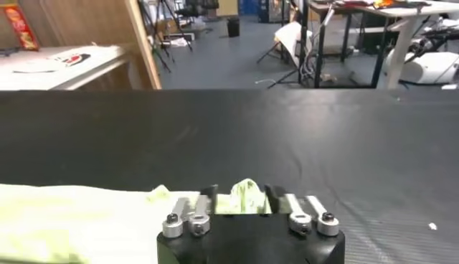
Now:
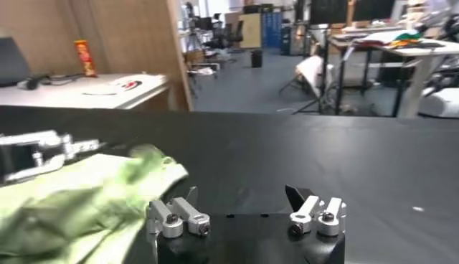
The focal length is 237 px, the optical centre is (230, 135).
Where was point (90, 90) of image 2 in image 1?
[23, 66]
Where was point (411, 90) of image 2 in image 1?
[392, 56]
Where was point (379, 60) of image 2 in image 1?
[358, 25]
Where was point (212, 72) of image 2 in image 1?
[187, 43]
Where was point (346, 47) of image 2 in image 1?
[327, 10]
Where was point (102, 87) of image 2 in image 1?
[39, 63]
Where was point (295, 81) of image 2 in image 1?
[273, 50]
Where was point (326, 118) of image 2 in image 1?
[304, 93]
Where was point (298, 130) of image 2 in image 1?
[270, 110]
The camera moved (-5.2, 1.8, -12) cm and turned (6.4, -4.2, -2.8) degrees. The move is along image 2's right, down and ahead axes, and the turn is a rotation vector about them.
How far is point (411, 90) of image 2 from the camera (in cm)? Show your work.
Same point in image 1: (392, 56)
Lens distortion: small
With the camera's turn undone = (392, 56) rotated by (-6.4, 4.2, 2.8) degrees = (417, 90)
Disparity in x = 417 - 411 = 6 px, too small to triangulate
Depth: about 142.0 cm
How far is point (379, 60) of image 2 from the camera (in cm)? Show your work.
Same point in image 1: (358, 25)
Lens distortion: small
With the camera's turn undone = (358, 25) rotated by (-6.4, 4.2, 2.8) degrees = (380, 58)
Disparity in y = 58 - 60 = -2 px, too small to triangulate
Depth: about 356.7 cm
